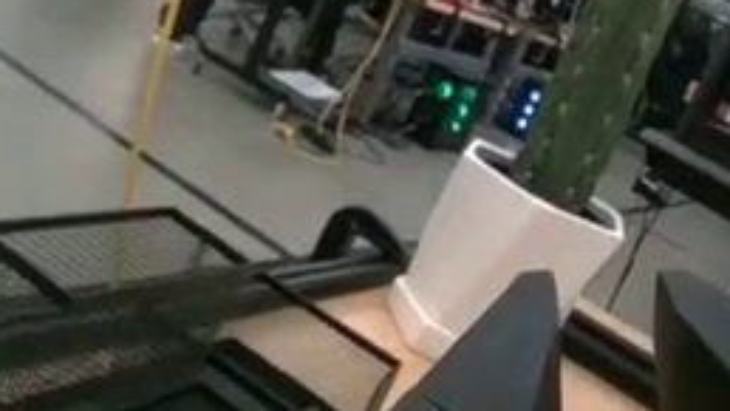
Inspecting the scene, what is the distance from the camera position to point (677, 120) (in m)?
1.423

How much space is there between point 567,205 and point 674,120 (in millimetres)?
868

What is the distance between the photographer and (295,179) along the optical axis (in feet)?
12.524

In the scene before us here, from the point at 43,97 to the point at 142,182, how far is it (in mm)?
637

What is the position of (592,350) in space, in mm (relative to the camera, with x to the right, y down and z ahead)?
(193, 121, 760)

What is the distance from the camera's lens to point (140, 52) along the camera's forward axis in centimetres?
460.2

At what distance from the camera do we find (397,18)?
468.4cm

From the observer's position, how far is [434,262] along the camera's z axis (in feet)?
2.178

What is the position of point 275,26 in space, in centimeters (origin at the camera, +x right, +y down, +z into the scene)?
(-42.7, -90.0, 468.4)

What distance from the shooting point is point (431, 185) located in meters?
4.606

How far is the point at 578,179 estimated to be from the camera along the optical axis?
642 millimetres

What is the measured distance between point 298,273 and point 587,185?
0.703ft

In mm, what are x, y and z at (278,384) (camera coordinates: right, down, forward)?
(-46, 100, 544)

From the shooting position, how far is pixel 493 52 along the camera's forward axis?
17.423 feet

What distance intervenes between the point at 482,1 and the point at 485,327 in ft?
16.423

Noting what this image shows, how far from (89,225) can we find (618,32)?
0.382 metres

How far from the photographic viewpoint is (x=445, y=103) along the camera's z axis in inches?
205.26

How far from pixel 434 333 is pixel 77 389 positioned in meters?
0.298
